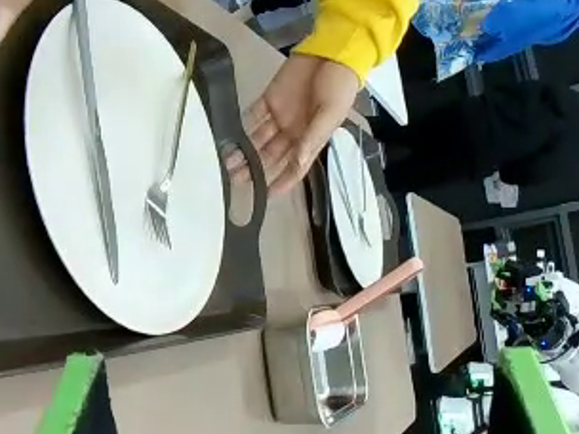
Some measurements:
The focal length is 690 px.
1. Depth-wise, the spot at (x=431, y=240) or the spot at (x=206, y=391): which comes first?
spot at (x=206, y=391)
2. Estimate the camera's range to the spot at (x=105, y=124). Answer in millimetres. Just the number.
512
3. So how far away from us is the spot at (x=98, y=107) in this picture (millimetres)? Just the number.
506
